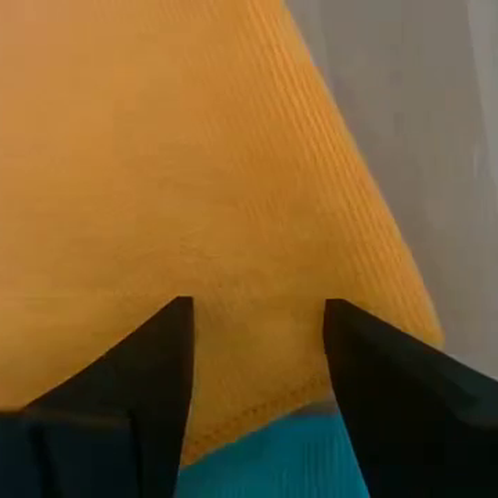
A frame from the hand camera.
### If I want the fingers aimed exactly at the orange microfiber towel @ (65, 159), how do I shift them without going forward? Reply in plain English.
You'd go 0.051 m to the left and 0.037 m up.

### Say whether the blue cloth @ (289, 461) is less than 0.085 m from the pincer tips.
Yes

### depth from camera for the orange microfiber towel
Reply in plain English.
Around 0.116 m.

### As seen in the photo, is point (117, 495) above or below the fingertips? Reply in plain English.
Point (117, 495) appears below the fingertips in the photo.

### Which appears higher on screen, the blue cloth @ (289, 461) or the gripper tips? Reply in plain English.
The gripper tips are higher in the picture.

